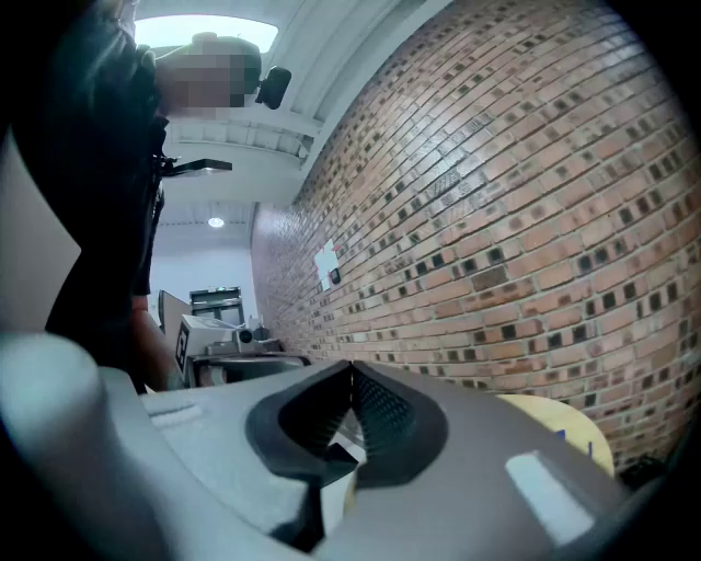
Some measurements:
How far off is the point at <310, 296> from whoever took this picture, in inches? The camera is 58.8 inches from the point at <310, 296>.
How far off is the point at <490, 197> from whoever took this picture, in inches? The camera is 15.9 inches from the point at <490, 197>.
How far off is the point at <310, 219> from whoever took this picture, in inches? The camera is 54.5 inches from the point at <310, 219>.
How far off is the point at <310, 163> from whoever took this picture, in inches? The camera is 52.3 inches from the point at <310, 163>.
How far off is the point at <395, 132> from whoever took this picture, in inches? The camera is 24.8 inches from the point at <395, 132>.
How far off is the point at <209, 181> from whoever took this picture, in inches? The camera is 45.2 inches from the point at <209, 181>.
